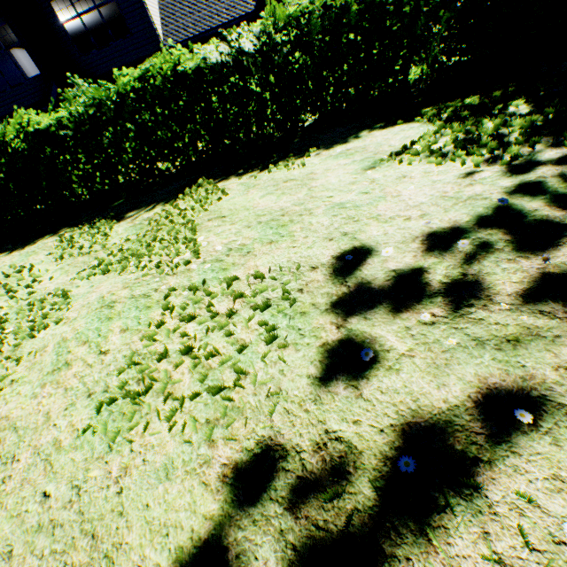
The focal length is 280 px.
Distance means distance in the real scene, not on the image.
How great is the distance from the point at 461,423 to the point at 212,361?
63.9 inches

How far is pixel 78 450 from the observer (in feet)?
6.57

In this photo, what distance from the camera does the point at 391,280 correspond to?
221 cm

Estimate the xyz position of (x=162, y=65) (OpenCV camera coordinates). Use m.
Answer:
(-2.64, -4.76, 6.18)

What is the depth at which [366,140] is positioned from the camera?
505 cm

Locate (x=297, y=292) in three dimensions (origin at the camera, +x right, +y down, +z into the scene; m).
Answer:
(0.12, 0.08, 2.48)

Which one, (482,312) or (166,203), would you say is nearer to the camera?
(482,312)

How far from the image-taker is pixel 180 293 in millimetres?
3062

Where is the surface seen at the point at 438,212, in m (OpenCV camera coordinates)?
(1.45, -0.67, 2.65)

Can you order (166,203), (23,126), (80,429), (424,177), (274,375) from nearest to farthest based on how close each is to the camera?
(274,375)
(80,429)
(424,177)
(166,203)
(23,126)

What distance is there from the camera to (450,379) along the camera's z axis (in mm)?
1502

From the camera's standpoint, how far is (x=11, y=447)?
2.22 meters

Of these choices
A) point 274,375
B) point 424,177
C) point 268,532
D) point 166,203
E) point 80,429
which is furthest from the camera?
point 166,203

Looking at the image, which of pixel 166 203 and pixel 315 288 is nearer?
pixel 315 288

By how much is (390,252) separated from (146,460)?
90.5 inches

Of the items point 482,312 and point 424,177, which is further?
point 424,177

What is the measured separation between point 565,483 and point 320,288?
1.70m

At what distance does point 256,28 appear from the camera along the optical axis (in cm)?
602

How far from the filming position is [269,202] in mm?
4133

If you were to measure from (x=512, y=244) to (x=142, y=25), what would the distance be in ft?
57.9

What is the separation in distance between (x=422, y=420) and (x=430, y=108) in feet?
18.8

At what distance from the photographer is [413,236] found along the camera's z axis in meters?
2.49

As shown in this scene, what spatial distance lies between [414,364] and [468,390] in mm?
280
